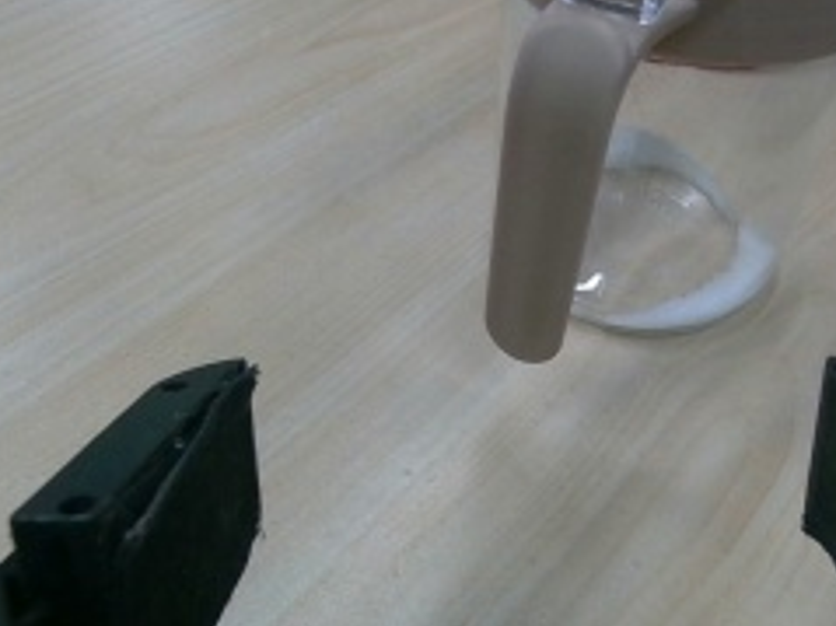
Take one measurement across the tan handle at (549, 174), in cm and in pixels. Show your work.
True size ≈ 6.4 cm
Edge pixels: (488, 327), (613, 15)
Apparent size = sqrt((613 - 488)^2 + (327 - 15)^2) = 336 px
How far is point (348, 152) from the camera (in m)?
0.242
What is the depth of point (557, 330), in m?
0.153
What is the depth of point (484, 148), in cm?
24.6
